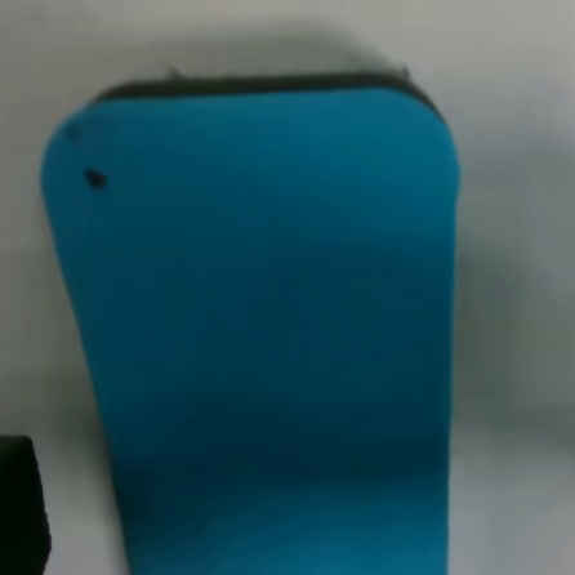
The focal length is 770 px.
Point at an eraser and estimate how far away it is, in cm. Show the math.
Location: (259, 362)
Opposite edges: (80, 331), (451, 331)
Size in pixels = 451 - 80 = 371 px
Physical size ~ 5.1 cm
Distance = focal length * physical size / size in pixels = 770 * 5.1 / 371 = 10.6 cm
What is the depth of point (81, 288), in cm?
10.5
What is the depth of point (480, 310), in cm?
11.5
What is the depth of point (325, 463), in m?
0.116
